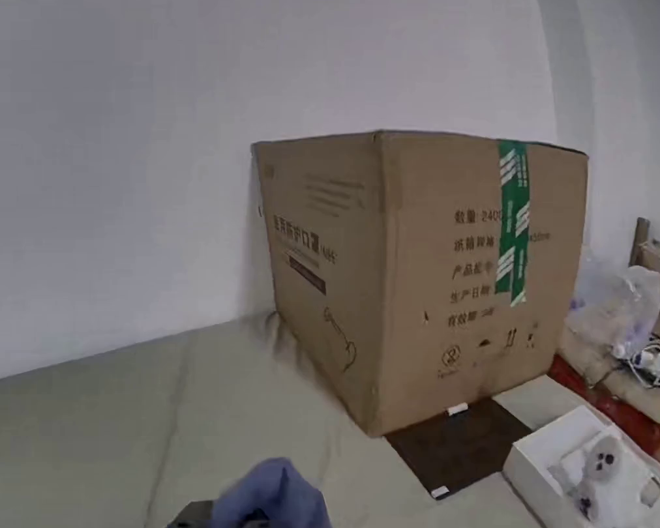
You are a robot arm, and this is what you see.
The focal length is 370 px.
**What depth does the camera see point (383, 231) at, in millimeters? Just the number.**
513

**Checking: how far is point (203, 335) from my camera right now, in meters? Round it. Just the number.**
0.98

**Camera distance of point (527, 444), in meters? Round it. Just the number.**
0.51

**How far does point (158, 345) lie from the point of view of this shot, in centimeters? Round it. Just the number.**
94

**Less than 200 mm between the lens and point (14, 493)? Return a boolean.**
False

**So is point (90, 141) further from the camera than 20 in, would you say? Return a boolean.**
True

